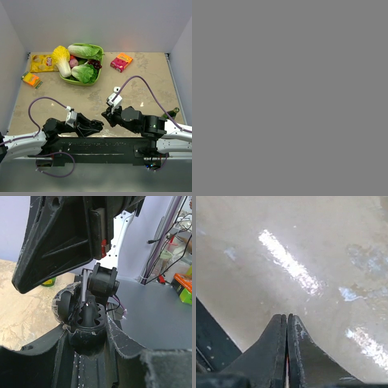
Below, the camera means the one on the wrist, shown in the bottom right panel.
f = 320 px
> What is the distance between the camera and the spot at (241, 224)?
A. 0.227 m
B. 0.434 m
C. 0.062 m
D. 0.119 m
B
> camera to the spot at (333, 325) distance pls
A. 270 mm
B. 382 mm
B
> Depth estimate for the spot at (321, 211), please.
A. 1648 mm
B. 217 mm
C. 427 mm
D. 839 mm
C
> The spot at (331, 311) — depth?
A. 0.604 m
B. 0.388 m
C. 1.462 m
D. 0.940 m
B
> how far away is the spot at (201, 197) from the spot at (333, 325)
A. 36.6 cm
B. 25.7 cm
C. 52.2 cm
B
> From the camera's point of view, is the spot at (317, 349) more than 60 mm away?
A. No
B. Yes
B
